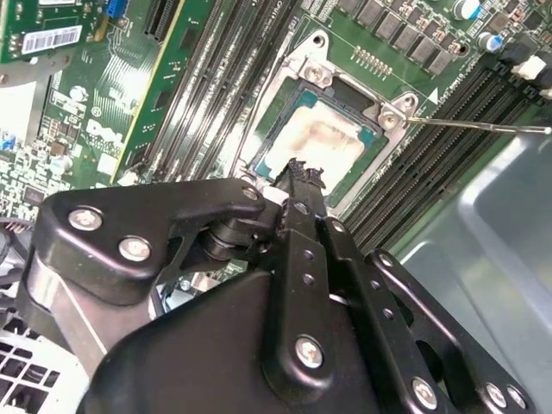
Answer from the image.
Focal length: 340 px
Q1. closer one? the thin lever @ [483, 127] / the surface at [453, 203]
Tell me briefly.
A1. It looks like the thin lever @ [483, 127] is nearer.

Q2. Next, the distance between the thin lever @ [483, 127] and the surface at [305, 121]. In inches, please. Tell me briefly.
A2. Roughly 3.1 inches.

Q3. How far off is the surface at [169, 98] from whoever took this picture? In inches, please. Tell me briefly.
A3. Its depth is about 6.6 inches.

Q4. What's the camera's distance to the surface at [305, 121]? In inches, please. Tell me briefly.
A4. Roughly 6.8 inches.

